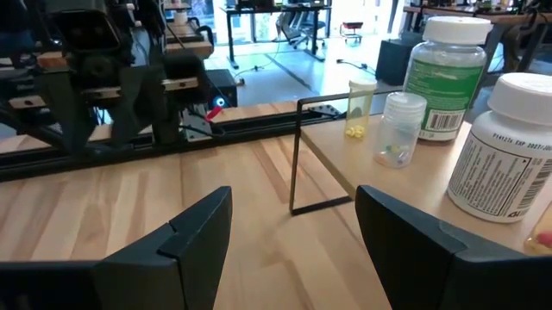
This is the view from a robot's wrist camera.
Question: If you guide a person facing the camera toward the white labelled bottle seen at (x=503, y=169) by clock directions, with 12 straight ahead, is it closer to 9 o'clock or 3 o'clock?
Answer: 9 o'clock

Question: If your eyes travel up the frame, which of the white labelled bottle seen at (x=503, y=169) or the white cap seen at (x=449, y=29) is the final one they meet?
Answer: the white cap

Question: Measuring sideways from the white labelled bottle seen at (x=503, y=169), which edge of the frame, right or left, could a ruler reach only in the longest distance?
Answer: left

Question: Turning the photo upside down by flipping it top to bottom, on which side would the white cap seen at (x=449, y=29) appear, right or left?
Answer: right

